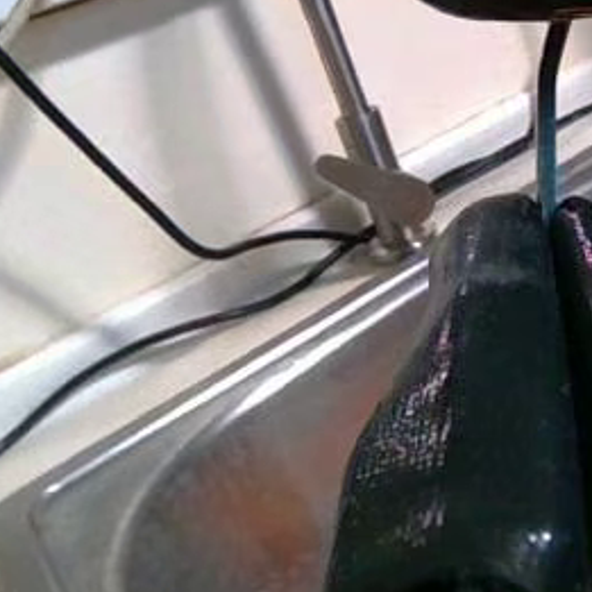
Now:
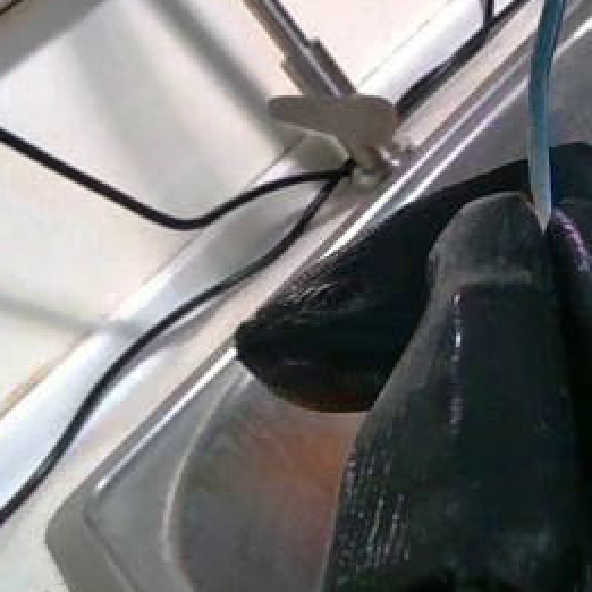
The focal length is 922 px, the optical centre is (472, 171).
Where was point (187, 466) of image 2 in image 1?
[147, 493]
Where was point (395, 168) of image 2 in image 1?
[416, 251]
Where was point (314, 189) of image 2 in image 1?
[329, 247]
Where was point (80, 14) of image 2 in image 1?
[159, 22]
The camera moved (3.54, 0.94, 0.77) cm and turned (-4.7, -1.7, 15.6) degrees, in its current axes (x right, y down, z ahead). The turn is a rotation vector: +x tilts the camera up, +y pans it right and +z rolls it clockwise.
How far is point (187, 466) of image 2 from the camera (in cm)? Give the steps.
Match in image 1: (147, 493)
Lens distortion: small
Without the rotation = (147, 493) rotated by (4.7, 1.7, -15.6) degrees = (270, 477)
Parallax in x = 270 - 187 = 83 px
Pixels from centre = 270 - 472 = -202 px
Depth = (focal length * move right - pixels from centre * move ahead) / parallax = (922 * 3.54 - (-202) * 0.77) / 83 = (3263.88 - (-155.54)) / 83 = 3419.42 / 83 = 41.2 cm
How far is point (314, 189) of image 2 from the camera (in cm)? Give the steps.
Match in image 1: (329, 247)
Lens distortion: small
Without the rotation = (329, 247) rotated by (4.7, 1.7, -15.6) degrees = (372, 204)
Parallax in x = 372 - 314 = 58 px
Pixels from centre = 372 - 472 = -100 px
Depth = (focal length * move right - pixels from centre * move ahead) / parallax = (922 * 3.54 - (-100) * 0.77) / 58 = (3263.88 - (-77)) / 58 = 3340.88 / 58 = 57.6 cm
